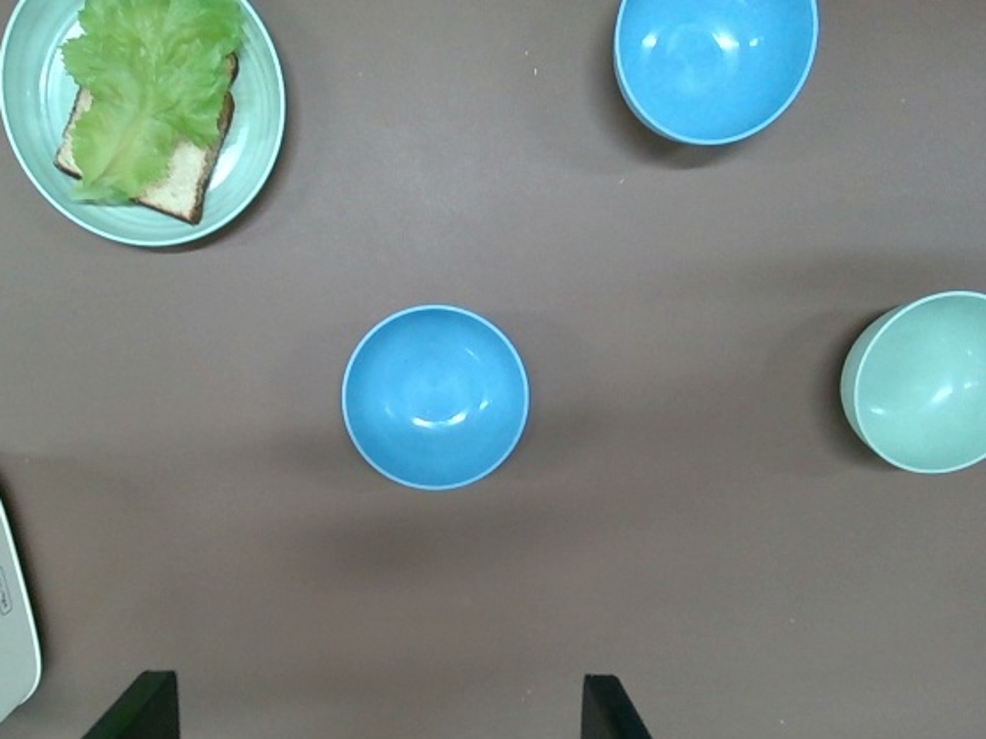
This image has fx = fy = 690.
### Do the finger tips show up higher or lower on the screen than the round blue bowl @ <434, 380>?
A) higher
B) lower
B) lower

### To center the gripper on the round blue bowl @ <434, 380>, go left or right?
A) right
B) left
A) right

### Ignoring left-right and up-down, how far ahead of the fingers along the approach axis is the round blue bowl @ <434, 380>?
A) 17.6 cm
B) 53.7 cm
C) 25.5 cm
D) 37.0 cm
D) 37.0 cm

